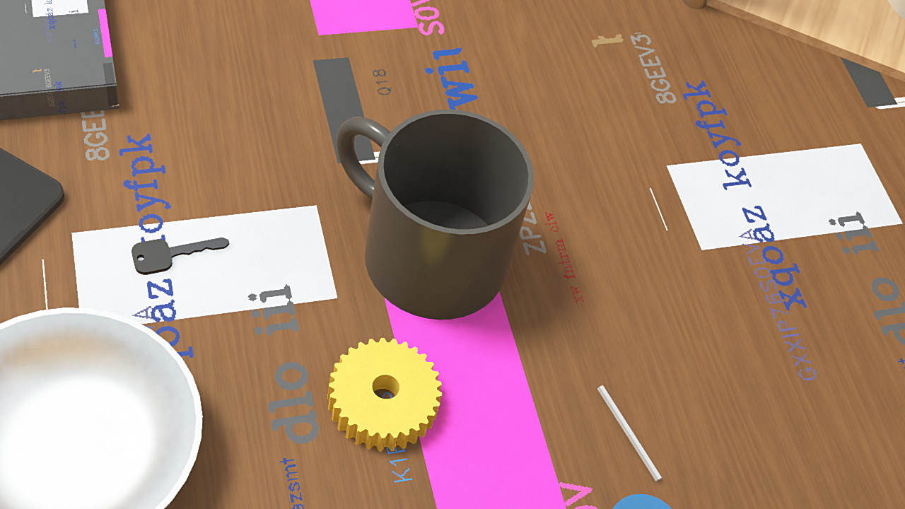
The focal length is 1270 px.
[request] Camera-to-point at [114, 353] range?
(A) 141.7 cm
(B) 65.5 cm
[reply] B
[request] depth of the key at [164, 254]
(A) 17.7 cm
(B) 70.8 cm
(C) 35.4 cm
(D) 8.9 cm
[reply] B
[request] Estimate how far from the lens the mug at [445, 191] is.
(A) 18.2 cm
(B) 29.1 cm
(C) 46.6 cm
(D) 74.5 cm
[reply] D
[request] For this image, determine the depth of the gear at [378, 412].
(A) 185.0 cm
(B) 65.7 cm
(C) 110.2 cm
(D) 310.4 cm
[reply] B
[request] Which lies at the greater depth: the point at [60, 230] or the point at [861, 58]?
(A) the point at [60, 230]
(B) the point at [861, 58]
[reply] B
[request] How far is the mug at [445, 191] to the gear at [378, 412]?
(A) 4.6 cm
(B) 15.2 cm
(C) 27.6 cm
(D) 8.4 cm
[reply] B
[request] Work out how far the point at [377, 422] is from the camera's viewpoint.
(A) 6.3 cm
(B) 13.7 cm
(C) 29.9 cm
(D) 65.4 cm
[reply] D
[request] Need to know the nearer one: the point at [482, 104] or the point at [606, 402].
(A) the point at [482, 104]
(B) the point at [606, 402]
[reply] B
